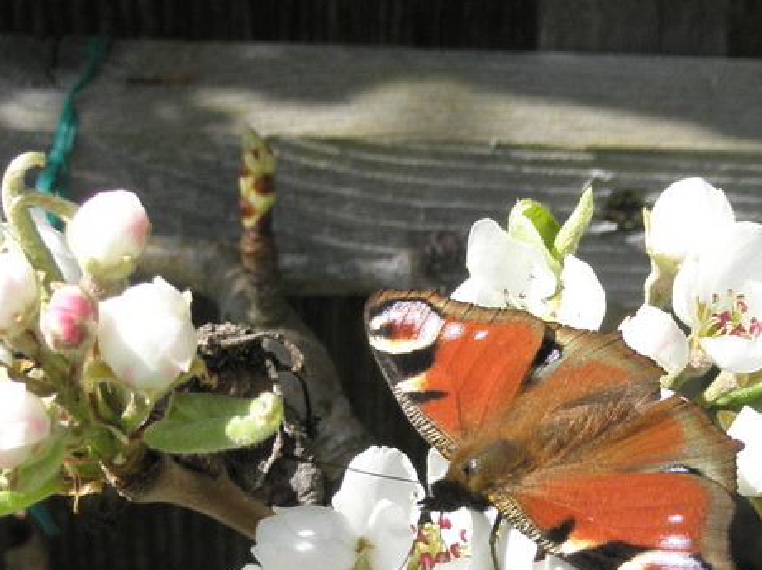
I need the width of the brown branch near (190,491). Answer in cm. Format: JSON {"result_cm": 0.6}
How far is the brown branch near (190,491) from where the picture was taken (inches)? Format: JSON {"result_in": 12.8}
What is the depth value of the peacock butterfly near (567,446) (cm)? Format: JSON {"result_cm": 32.1}
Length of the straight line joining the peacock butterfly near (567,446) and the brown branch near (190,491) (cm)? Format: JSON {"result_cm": 5.7}
